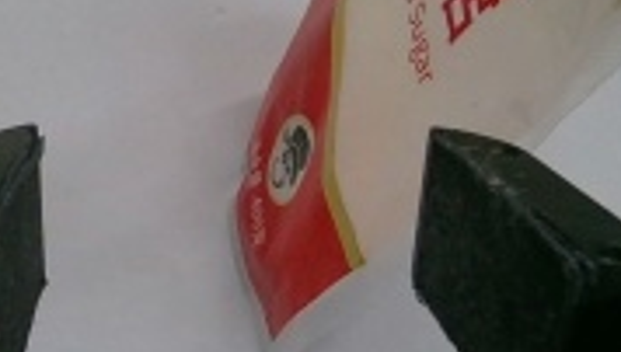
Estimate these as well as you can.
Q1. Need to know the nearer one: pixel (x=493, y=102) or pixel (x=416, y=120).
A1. Pixel (x=493, y=102).

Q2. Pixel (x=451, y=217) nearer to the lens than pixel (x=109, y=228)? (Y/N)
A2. Y.

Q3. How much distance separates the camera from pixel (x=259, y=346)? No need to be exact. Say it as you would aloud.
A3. Two hundred three millimetres.

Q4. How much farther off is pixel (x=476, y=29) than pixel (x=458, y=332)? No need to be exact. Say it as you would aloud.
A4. Thirty-one millimetres.

